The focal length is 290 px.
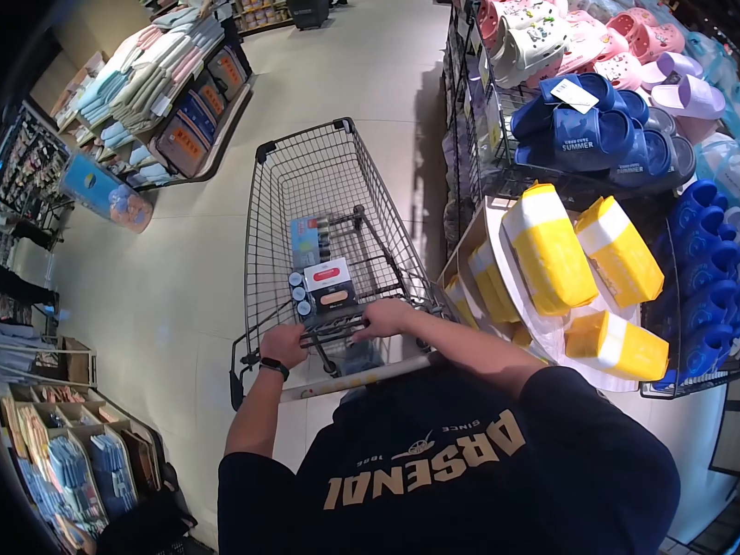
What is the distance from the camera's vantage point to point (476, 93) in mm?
741

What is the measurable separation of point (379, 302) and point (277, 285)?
47.9 centimetres

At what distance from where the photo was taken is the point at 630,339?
1.072 feet

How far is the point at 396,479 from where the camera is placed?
0.23 m

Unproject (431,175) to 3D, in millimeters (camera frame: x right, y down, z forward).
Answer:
(346, -593, 1555)

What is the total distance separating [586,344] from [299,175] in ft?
3.63

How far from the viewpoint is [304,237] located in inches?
41.95

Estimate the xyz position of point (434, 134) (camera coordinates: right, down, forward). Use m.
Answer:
(0.389, -0.906, 1.600)

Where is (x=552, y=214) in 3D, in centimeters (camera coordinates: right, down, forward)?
(30.1, -10.8, 39.6)

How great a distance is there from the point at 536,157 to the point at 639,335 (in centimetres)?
40.3

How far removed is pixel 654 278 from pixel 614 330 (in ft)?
0.55

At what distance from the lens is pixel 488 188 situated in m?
0.70

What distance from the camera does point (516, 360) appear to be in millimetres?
361

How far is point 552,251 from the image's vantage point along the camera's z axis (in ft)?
1.25

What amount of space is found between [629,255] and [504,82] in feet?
1.70

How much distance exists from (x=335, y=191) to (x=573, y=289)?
37.60 inches

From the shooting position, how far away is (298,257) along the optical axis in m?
1.06

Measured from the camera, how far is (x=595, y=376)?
1.330 feet
